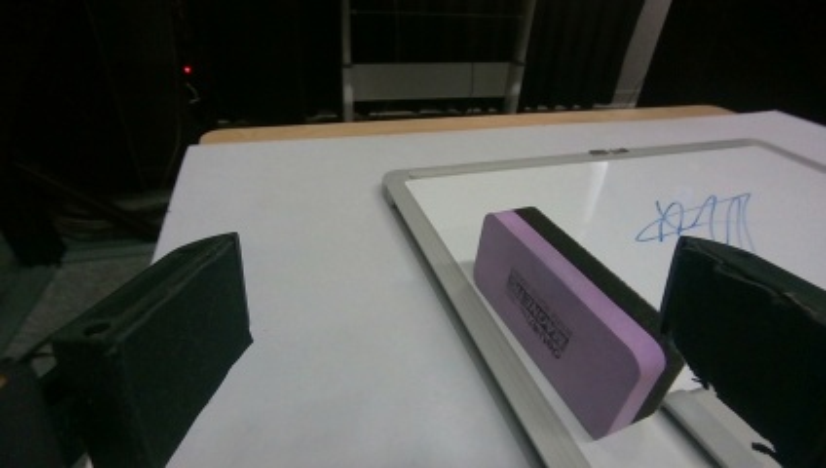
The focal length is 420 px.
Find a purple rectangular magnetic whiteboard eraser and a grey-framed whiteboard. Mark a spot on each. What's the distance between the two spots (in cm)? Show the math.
Purple rectangular magnetic whiteboard eraser: at (583, 324), depth: about 17.1 cm
Grey-framed whiteboard: at (733, 192), depth: about 37.6 cm
Difference across the image: about 23.0 cm
Depth difference = 37.6 - 17.1 = 20.5 cm
Straight-line distance = sqrt(difference across the image^2 + depth difference^2) = sqrt(23.0^2 + 20.5^2) = 30.8 cm
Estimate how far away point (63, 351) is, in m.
0.054
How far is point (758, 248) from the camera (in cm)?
30.5
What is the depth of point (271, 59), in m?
1.658
